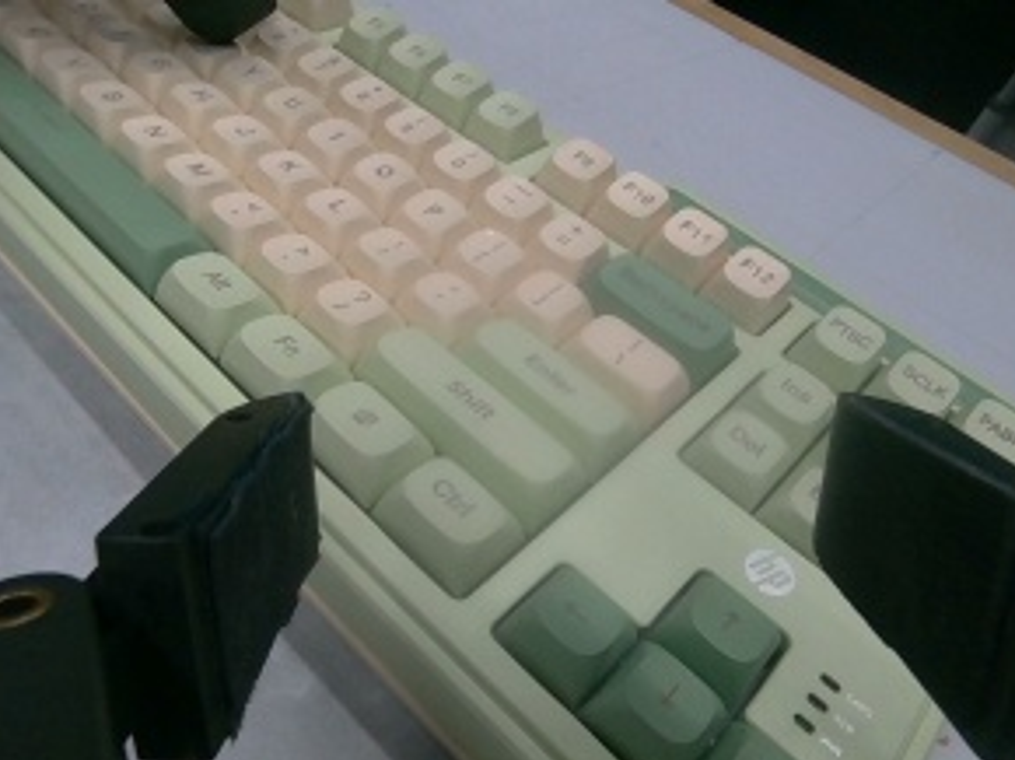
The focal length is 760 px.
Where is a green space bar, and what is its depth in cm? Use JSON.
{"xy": [124, 215], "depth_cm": 16.7}
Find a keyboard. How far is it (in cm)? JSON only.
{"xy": [292, 215], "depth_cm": 18.3}
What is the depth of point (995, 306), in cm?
28.2
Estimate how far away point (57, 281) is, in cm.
16.4
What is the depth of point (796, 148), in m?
0.34
